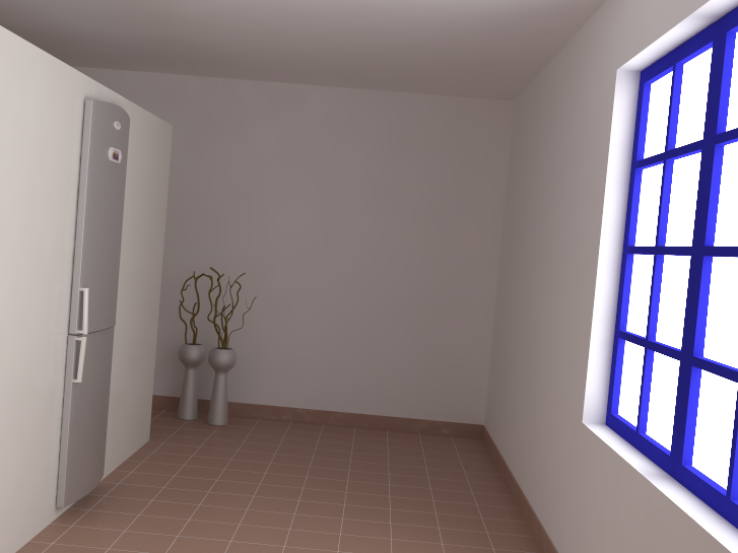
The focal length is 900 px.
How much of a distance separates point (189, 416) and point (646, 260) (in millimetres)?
3803

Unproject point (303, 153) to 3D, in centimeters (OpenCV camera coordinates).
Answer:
(-49, -91, 666)

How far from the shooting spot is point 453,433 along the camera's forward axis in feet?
22.0

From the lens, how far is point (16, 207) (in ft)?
10.9

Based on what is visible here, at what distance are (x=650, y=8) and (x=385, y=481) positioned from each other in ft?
10.0

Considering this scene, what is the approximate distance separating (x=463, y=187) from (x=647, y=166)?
10.5 ft

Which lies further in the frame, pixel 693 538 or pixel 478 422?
pixel 478 422

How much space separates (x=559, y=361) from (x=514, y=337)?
4.67 ft

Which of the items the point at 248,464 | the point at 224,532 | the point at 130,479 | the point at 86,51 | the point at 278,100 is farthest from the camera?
the point at 278,100

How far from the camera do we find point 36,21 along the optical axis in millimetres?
5250

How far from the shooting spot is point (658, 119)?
3.65 meters

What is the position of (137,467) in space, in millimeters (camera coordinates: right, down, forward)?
(-1306, 1077, 5032)

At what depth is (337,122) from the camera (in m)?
6.65

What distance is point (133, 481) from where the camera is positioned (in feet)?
15.6

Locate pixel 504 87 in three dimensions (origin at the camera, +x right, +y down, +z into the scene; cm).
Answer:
(91, -128, 614)

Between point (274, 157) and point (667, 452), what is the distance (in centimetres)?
432

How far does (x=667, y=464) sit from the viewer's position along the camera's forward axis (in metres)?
2.91

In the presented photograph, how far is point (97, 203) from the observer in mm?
4088

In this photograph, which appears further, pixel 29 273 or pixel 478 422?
pixel 478 422

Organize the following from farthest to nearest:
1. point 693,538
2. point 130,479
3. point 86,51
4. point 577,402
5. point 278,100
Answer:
point 278,100, point 86,51, point 130,479, point 577,402, point 693,538

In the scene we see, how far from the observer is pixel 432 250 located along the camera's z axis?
667cm

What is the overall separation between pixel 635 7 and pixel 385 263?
137 inches
